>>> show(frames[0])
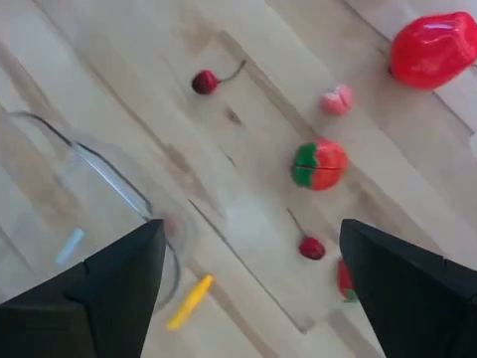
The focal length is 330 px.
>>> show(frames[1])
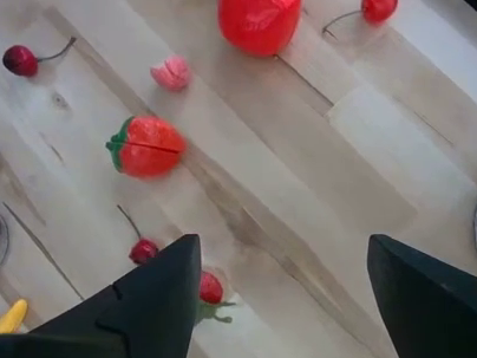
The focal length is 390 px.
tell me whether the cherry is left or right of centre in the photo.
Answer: left
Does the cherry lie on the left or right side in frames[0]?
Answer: right
